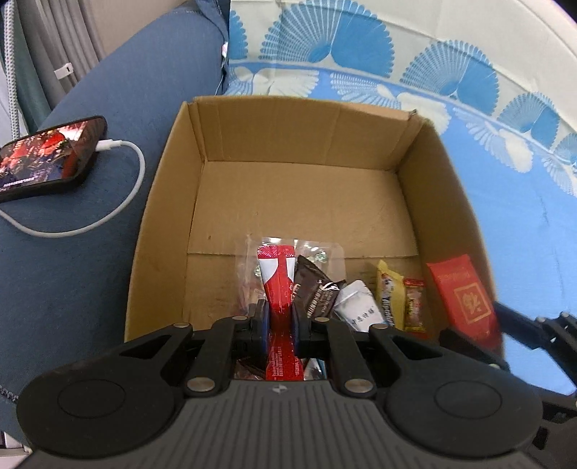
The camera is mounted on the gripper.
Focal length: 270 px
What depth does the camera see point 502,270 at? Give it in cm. Point 502,270 sits about 31.5 centimetres away.
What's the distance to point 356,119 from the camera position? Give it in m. The camera is 0.265 metres from point 356,119.
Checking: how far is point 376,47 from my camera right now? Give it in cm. I'd say 40.6 centimetres.
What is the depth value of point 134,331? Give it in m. It's 0.153 metres away.
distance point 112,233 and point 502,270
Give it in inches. The distance is about 19.7 inches.
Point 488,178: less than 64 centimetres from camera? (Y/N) Y
